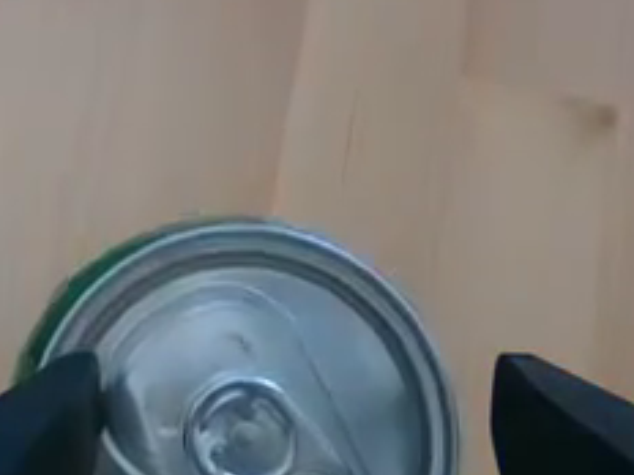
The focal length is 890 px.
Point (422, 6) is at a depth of twenty-five centimetres.
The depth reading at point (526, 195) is twenty-five centimetres.
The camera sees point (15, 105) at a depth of twenty-three centimetres.
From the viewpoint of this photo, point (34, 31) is twenty-three centimetres away.
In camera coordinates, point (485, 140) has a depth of twenty-five centimetres.
